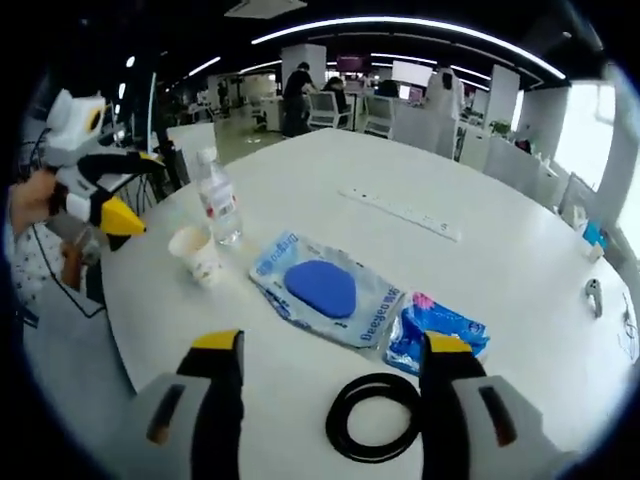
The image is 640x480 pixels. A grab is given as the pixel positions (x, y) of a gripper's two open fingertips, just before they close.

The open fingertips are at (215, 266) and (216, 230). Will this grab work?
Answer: No

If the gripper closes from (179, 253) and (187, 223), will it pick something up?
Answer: No

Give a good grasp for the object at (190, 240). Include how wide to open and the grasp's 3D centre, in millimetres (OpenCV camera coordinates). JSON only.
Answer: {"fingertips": [[173, 269], [221, 239]], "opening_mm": 90, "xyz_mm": [-195, 17, 268]}

